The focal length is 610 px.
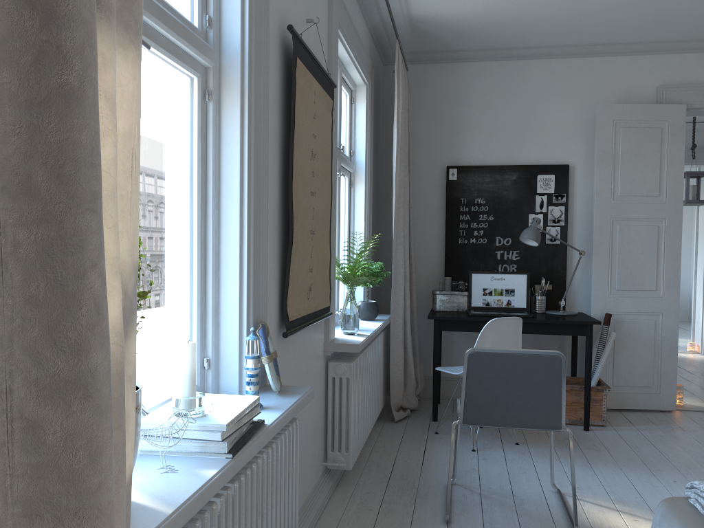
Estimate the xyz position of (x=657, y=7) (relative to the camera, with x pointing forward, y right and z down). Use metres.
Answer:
(3.97, 1.99, -1.74)

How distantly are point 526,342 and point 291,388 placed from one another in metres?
3.34

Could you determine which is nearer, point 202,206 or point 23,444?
point 23,444

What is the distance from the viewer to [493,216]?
16.0ft

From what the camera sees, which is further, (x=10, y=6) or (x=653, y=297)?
(x=653, y=297)

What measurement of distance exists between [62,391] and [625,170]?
15.6ft

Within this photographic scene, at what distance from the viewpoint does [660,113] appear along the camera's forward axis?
15.1ft

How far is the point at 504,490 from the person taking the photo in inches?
122

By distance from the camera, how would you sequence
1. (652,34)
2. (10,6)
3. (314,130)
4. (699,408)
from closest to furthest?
(10,6), (314,130), (652,34), (699,408)

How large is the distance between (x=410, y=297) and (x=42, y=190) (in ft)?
13.9

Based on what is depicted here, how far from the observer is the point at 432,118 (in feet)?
16.4

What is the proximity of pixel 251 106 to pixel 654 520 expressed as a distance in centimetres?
169

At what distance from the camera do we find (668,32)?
14.5 ft

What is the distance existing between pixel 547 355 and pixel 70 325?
229cm

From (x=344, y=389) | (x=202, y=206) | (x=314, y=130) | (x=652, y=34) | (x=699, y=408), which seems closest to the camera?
(x=202, y=206)

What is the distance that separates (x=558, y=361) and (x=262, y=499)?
4.81 feet

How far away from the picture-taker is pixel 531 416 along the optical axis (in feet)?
8.77

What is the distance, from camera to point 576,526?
8.51 feet

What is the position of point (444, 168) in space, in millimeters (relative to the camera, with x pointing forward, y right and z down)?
(4996, 758, -878)

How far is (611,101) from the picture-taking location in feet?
15.6

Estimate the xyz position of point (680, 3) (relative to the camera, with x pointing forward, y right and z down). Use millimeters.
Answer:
(3892, 2096, -1737)

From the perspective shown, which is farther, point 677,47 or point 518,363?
point 677,47

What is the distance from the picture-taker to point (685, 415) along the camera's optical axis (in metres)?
4.61
